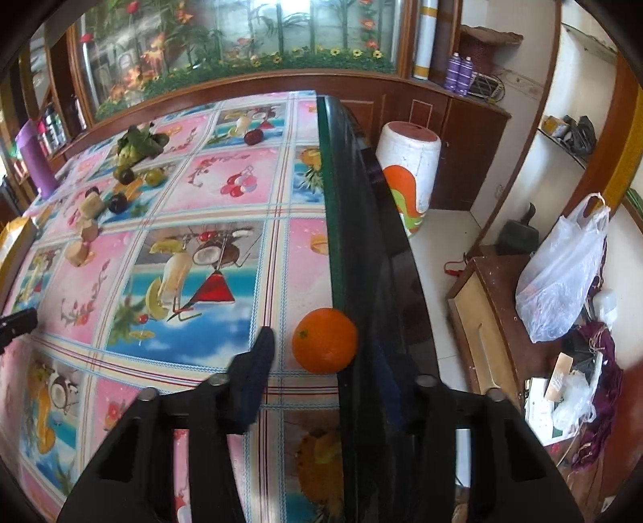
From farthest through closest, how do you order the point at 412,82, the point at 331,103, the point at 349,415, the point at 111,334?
the point at 412,82 → the point at 331,103 → the point at 111,334 → the point at 349,415

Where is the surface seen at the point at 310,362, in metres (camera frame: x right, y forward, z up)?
(-0.005, 0.116, -0.046)

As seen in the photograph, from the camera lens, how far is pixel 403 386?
0.243ft

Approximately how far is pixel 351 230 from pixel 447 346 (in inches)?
35.22

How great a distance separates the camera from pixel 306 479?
93 mm

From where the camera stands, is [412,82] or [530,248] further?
[412,82]

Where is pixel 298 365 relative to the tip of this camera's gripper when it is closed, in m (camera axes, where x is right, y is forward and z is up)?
(-0.013, 0.005, -0.019)

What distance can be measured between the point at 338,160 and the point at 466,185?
4.337 ft

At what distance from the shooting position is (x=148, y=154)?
30.5 cm

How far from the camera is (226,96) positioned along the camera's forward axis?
0.910m

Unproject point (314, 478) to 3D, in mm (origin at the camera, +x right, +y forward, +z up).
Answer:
(-3, 94, -108)

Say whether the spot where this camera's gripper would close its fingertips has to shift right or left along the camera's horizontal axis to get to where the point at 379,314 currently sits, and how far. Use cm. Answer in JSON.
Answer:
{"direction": "right", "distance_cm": 3.7}

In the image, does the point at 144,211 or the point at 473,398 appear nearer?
the point at 473,398

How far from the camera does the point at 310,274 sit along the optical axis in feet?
0.568

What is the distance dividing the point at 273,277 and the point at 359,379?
0.294 ft

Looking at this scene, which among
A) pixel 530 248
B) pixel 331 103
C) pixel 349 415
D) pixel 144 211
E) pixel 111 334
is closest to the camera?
pixel 349 415

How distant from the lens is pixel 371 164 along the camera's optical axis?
0.271 m

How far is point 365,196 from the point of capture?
22.6cm

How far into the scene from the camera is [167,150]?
32.1cm

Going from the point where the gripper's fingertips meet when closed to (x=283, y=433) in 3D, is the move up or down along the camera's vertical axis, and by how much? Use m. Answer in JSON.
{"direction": "down", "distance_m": 0.051}

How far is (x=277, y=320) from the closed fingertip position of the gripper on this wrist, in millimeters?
35

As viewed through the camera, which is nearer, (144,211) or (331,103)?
(144,211)

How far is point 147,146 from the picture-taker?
28.8 centimetres

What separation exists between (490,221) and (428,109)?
1.996 feet

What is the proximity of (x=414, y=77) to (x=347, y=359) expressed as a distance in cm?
145.3

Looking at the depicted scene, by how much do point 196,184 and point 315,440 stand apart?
272 mm

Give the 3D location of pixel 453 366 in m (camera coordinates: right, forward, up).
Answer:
(0.520, 0.809, -0.380)
